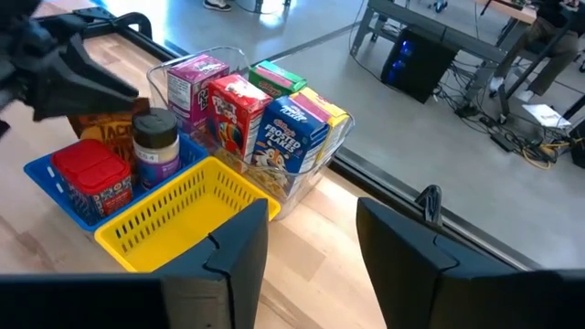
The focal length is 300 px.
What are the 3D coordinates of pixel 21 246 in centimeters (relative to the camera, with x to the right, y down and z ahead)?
(-27.6, 8.5, 30.2)

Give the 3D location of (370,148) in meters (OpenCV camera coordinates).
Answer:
(0.538, -0.097, 2.031)

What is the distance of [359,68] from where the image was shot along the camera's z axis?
2849 mm

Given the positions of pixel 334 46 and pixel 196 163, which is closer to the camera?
pixel 196 163

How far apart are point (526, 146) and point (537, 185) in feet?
1.521

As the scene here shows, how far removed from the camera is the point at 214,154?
0.402 metres

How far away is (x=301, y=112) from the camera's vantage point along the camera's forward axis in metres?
0.352

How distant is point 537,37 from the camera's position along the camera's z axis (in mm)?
2655

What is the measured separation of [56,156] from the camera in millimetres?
287

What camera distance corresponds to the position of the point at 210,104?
0.388 m

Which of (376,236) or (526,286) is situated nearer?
(526,286)

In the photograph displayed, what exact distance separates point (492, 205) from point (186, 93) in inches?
83.42

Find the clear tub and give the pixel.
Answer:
[322, 160]

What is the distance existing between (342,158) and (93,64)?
1.166 feet

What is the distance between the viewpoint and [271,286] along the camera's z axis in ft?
1.094

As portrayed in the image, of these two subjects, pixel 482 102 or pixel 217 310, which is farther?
pixel 482 102

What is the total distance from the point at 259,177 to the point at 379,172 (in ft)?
5.163

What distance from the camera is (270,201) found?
345 mm

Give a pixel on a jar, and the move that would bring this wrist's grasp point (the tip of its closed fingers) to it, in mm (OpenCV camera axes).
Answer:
(155, 139), offset (-148, -42, 193)
